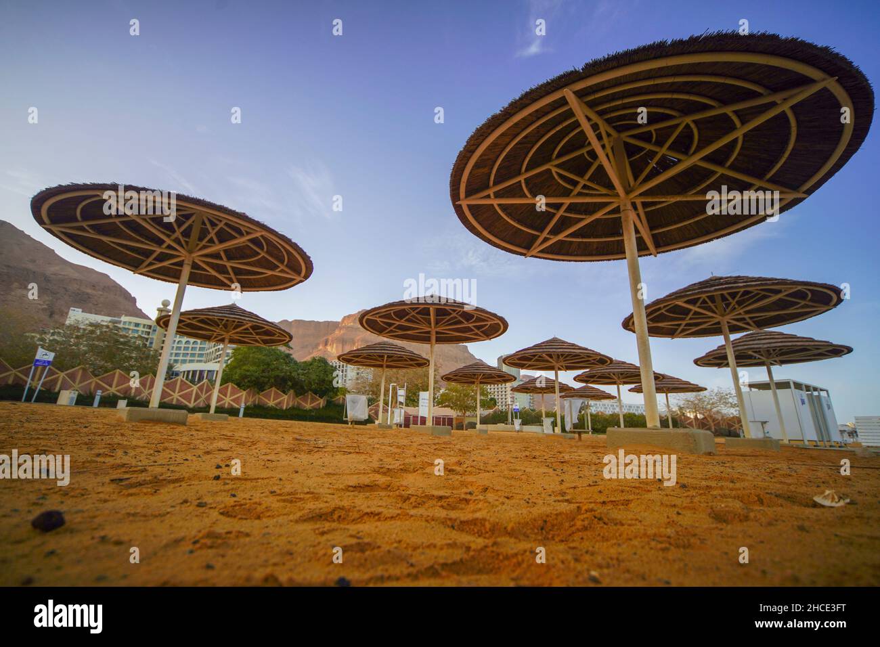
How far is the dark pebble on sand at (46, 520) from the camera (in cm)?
144.1
